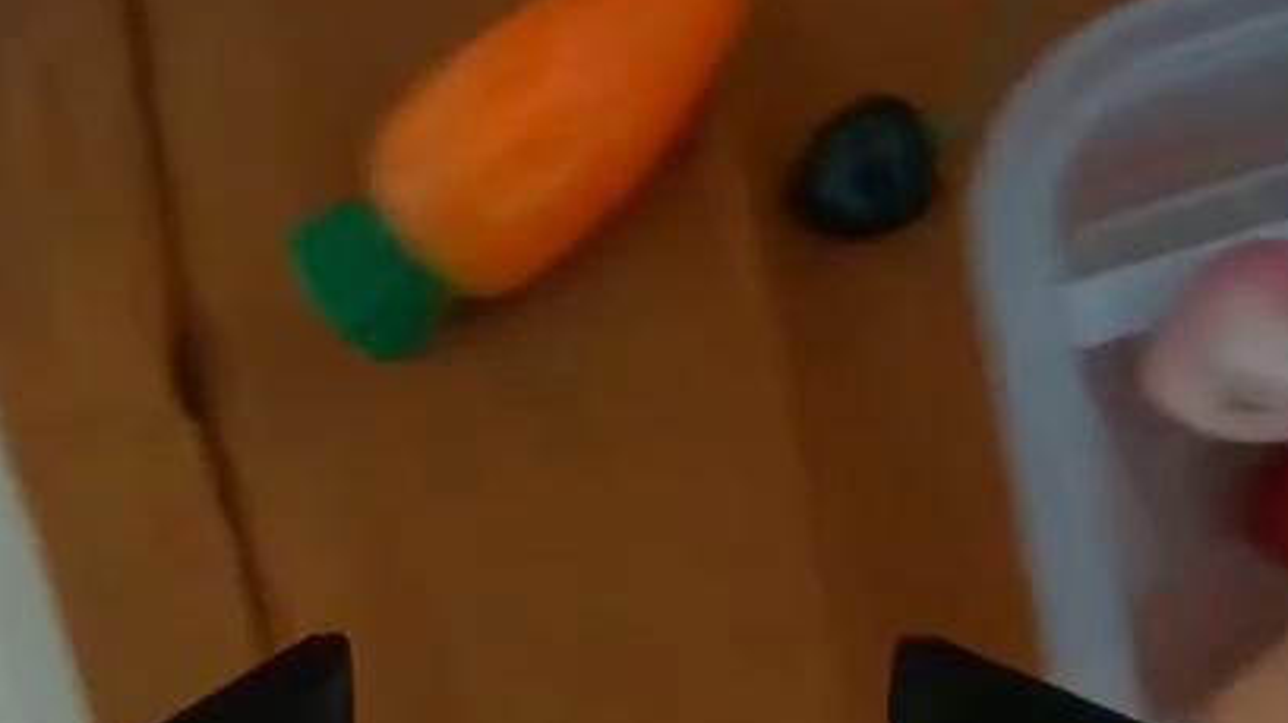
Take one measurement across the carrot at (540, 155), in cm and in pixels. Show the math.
Actual span ≈ 4.0 cm
Edges: (453, 51), (600, 228)
Span in pixels = √((600 − 453)² + (228 − 51)²) = 230 px
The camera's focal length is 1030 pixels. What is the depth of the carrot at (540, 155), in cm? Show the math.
Depth = focal length × actual span / span in pixels = 1030 × 4.0 / 230 = 17.9 cm
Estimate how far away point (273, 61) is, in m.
0.21
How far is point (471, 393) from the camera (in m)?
0.21
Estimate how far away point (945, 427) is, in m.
0.19
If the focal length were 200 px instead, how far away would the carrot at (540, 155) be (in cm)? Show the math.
Depth = focal length × actual span / span in pixels = 200 × 4.0 / 230 = 3.5 cm
